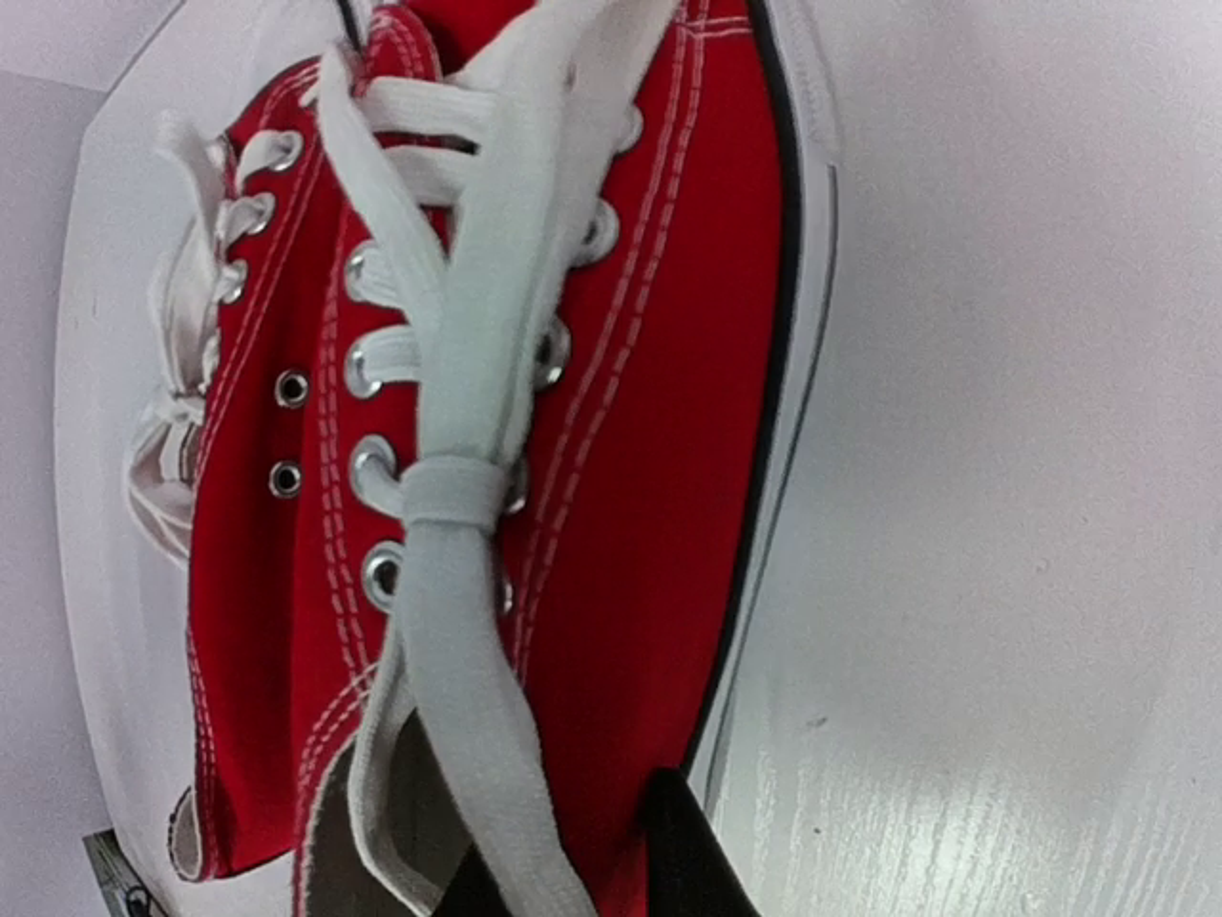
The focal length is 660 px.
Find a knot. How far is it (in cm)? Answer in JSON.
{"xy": [447, 488], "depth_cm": 8.2}
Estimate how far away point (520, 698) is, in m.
0.08
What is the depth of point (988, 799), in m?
0.09
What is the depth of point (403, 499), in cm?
8.4
